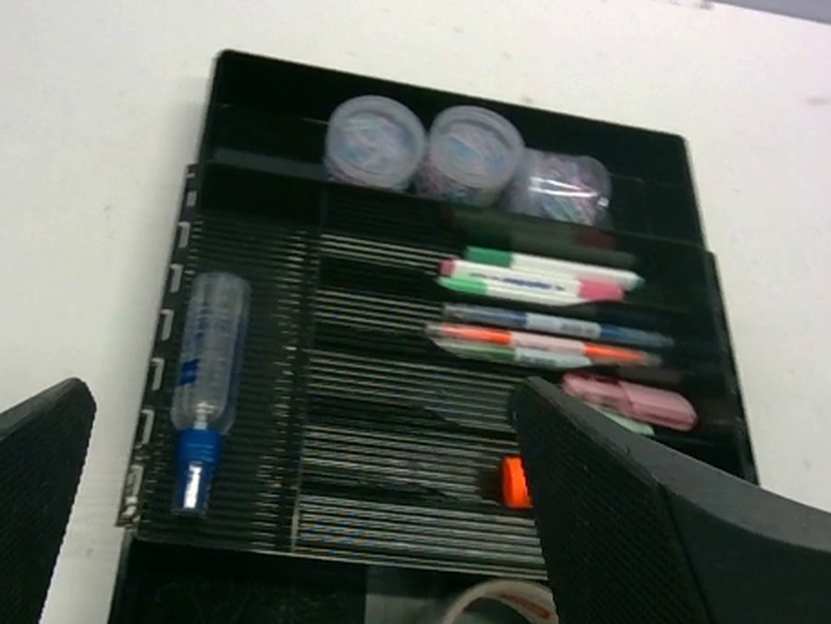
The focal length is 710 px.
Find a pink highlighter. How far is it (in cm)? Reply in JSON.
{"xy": [646, 404], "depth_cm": 41.8}
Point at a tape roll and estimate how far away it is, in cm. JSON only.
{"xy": [526, 599], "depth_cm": 35.0}
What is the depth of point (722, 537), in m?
0.073
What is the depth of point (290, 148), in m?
0.477
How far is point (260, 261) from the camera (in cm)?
43.3
